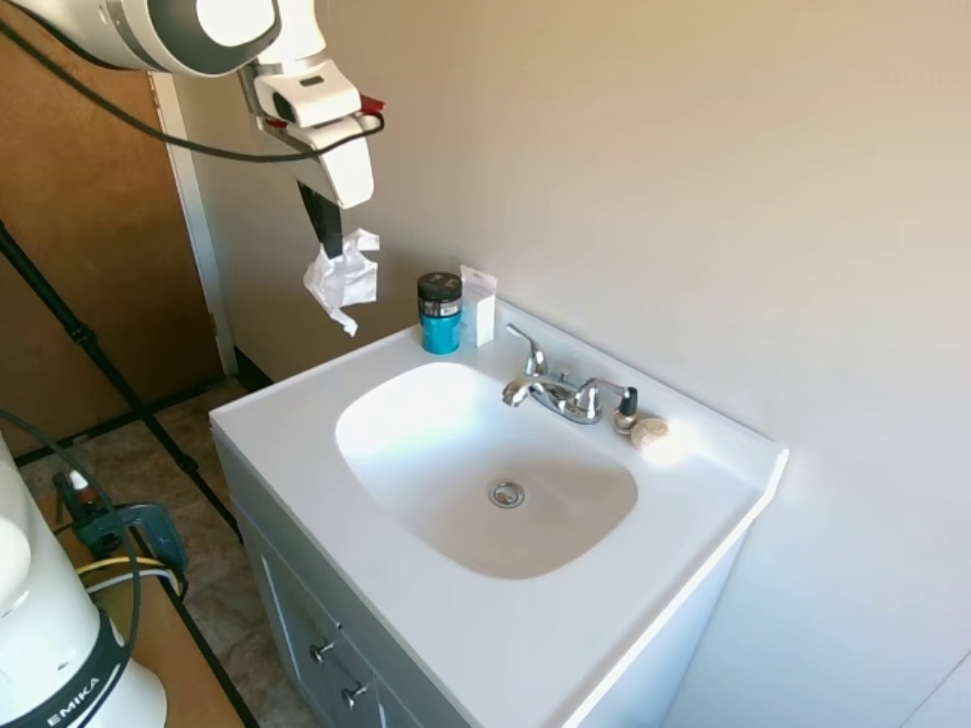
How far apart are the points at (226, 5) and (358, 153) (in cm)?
15.5
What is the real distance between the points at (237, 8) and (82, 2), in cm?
11.9
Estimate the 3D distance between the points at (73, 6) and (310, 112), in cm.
18.3
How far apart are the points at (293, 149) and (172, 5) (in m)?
0.189
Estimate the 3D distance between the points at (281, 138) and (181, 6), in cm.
19.7
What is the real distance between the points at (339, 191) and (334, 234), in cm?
12.5
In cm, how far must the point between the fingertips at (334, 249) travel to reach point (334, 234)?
2.6
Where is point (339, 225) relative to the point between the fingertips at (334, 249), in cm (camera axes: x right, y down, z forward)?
1.2, -2.3, -2.6
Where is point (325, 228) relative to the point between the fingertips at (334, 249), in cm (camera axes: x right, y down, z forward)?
-0.1, -1.7, -3.6
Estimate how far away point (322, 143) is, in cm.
53.4
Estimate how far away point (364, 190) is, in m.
0.576
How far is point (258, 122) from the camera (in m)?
0.648
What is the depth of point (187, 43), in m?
0.435
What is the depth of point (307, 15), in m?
0.528
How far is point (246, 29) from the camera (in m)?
0.456
